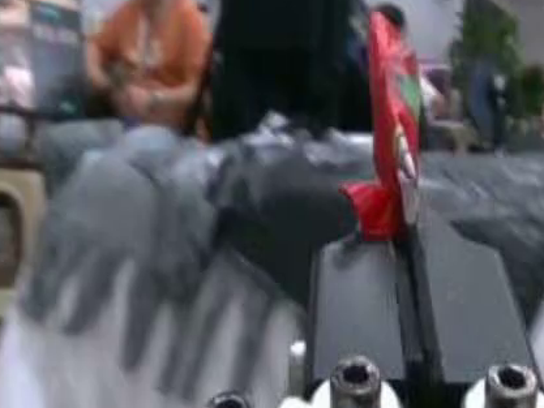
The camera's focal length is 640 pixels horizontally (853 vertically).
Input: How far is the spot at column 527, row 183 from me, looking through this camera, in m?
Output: 0.428 m
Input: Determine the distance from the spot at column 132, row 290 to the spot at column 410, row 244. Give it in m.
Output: 0.534 m
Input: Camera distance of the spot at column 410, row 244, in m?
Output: 0.122 m
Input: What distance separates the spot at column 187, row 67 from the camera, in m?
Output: 2.301 m
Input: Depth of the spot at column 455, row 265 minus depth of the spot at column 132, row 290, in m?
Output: -0.514 m
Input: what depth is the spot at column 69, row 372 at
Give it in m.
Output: 0.665 m
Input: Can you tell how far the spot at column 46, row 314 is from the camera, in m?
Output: 0.692 m
